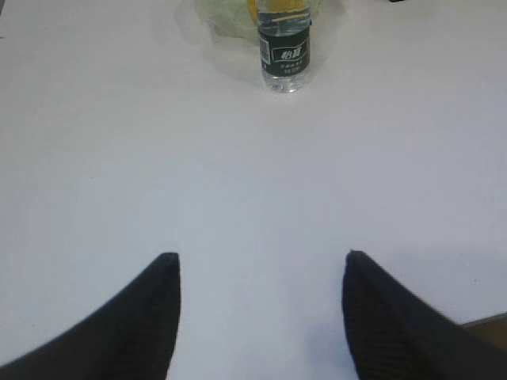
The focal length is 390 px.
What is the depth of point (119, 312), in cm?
8.3
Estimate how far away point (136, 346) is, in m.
0.080
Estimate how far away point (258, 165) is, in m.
0.419
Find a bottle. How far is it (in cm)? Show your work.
Pixel: (282, 19)
Endpoints: (260, 46), (309, 46)
Span in the image = 309 − 260 = 49 px
Real span ≈ 5.5 cm
Distance from the camera = focal length × real span / span in the image = 390 × 5.5 / 49 = 43.8 cm
